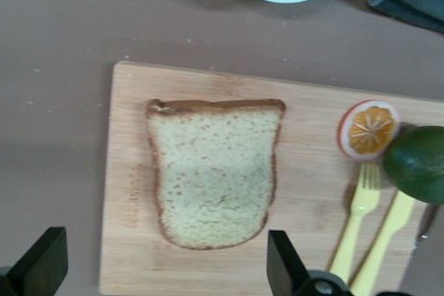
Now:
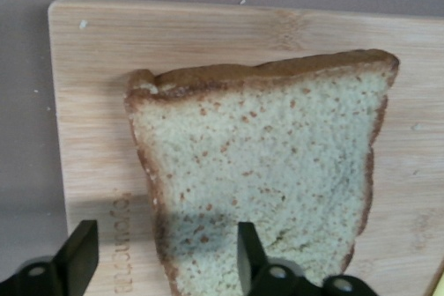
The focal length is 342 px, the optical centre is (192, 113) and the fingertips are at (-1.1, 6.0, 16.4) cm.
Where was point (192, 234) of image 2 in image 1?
[172, 189]
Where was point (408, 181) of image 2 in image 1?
[308, 180]
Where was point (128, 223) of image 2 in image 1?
[139, 182]
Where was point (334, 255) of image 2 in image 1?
[255, 216]
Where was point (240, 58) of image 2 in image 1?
[205, 98]
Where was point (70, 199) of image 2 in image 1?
[110, 164]
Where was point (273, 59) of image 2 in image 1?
[223, 100]
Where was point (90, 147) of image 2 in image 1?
[124, 136]
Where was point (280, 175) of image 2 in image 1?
[222, 161]
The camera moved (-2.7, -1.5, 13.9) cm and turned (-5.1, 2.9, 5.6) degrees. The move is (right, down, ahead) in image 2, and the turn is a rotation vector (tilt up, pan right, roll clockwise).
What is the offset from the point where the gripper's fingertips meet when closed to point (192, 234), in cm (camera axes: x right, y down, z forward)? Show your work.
In image 1: (172, 189)
Lens distortion: small
Without the rotation = (172, 189) rotated by (5.1, -2.9, -5.6) degrees = (161, 160)
Parallax in y = 160 − 234 = -74 px
Pixels from centre = 160 − 113 = 47 px
Depth = (focal length × move down − pixels from centre × move ahead) / parallax = (342 × (-1.5) − 47 × 13.9) / (-74) = (-513 − 653.3) / (-74) = -1166.3 / (-74) = 15.8 cm
Right of the camera = (x − centre x) × depth / focal length = (192 − 192) × 15.8 / 342 = 0.0 cm
Down from the camera = (y − centre y) × depth / focal length = (234 − 113) × 15.8 / 342 = 5.6 cm
Offset = (right, down, depth) − fingertips = (0.0, 5.6, 15.8) − (-1.1, 6.0, 16.4) = (1.1, -0.4, -0.6) cm
Between the fingers? yes
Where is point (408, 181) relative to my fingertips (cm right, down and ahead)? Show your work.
In image 1: (308, 180)
Lens distortion: small
Without the rotation = (308, 180) rotated by (5.1, -2.9, -5.6) degrees = (292, 138)
Parallax in x = 292 − 408 = -116 px
Pixels from centre = 292 − 192 = 100 px
Depth = (focal length × move right − pixels from centre × move ahead) / parallax = (342 × (-2.7) − 100 × 13.9) / (-116) = (-923.4 − 1390) / (-116) = -2313.4 / (-116) = 19.9 cm
Right of the camera = (x − centre x) × depth / focal length = (408 − 192) × 19.9 / 342 = 12.6 cm
Down from the camera = (y − centre y) × depth / focal length = (181 − 113) × 19.9 / 342 = 4.0 cm
Offset = (right, down, depth) − fingertips = (12.6, 4.0, 19.9) − (-1.1, 6.0, 16.4) = (13.7, -2.0, 3.5) cm
Between the fingers? no
